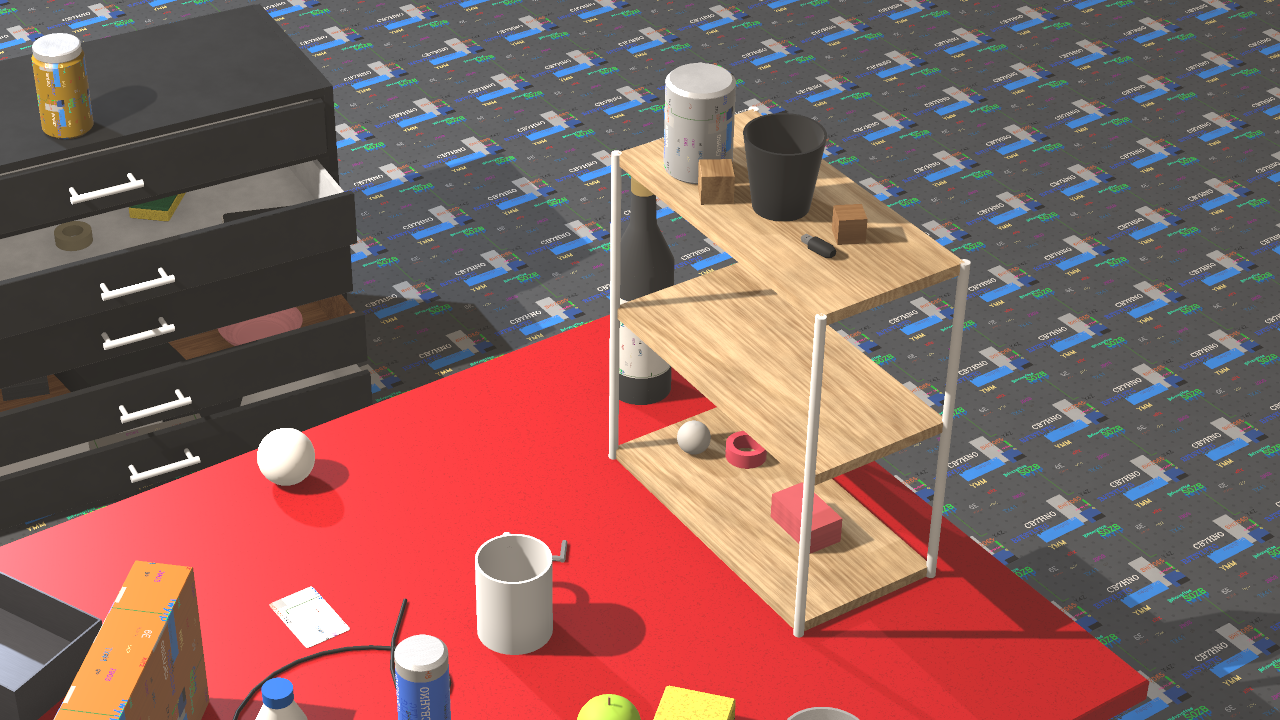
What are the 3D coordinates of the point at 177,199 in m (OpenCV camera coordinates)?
(-0.727, -0.252, 3.788)

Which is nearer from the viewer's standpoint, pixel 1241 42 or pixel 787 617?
pixel 787 617

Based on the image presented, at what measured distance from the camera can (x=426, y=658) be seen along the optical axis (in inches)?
93.40

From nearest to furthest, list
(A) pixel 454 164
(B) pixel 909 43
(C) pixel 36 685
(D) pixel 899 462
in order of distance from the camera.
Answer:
1. (C) pixel 36 685
2. (D) pixel 899 462
3. (A) pixel 454 164
4. (B) pixel 909 43

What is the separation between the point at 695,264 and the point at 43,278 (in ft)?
4.150

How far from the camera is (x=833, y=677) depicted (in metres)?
2.554

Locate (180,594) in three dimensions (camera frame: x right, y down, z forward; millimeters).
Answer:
(-452, 231, 2372)

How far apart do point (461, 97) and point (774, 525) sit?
7.292 ft

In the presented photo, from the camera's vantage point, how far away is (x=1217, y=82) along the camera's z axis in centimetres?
487.6

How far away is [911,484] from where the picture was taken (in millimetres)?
3798

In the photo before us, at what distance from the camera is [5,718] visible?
2.472 meters

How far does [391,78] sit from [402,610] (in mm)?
2381

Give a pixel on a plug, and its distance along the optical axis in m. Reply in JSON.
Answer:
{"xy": [819, 246], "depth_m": 2.449}

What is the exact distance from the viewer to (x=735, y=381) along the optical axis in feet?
8.591

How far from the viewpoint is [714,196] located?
8.288ft

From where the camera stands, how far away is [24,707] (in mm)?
2459

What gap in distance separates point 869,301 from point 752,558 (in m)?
0.417

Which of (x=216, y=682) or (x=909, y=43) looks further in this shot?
(x=909, y=43)

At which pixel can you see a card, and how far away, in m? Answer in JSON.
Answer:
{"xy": [309, 617], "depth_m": 2.617}
